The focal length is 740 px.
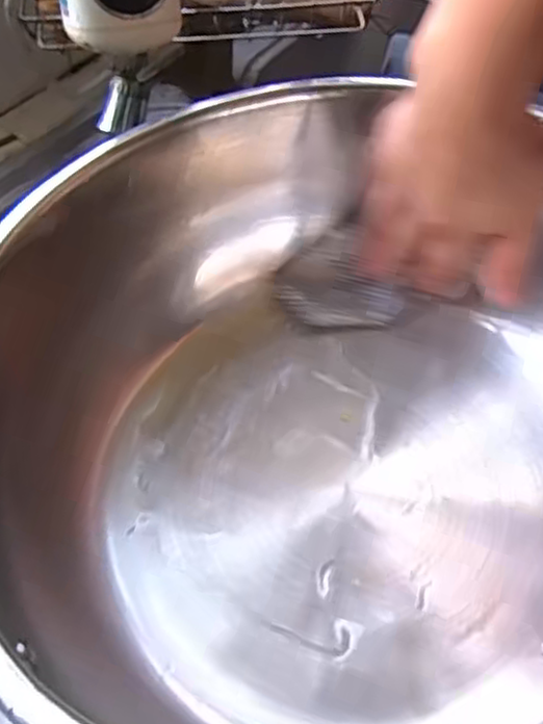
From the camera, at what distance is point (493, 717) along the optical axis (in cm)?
30.9

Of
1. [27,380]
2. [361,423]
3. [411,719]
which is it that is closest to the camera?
[411,719]

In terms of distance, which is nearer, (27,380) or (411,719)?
(411,719)

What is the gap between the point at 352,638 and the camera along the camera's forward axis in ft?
1.110

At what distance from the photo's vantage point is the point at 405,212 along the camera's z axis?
36.9 cm

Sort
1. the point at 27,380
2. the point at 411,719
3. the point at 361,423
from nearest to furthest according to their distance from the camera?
the point at 411,719
the point at 27,380
the point at 361,423

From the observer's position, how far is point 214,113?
14.87 inches

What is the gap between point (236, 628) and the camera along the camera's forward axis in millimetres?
341

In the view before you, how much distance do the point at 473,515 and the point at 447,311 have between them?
11.4 centimetres

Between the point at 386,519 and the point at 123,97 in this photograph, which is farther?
the point at 123,97

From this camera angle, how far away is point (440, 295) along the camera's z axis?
423mm

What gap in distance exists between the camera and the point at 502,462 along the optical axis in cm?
38.1

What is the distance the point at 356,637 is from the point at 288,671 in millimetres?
32

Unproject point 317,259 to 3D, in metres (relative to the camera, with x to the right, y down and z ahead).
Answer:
(0.028, -0.063, 0.443)

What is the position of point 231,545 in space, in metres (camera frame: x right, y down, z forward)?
(-0.019, 0.084, 0.366)

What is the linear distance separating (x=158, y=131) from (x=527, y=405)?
0.238 metres

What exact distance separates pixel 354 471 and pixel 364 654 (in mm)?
86

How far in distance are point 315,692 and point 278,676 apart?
1.6cm

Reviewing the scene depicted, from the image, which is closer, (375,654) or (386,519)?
(375,654)

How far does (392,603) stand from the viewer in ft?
1.140

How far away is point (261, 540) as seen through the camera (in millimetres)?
369

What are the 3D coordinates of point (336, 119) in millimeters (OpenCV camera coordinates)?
(35, -131, 385)
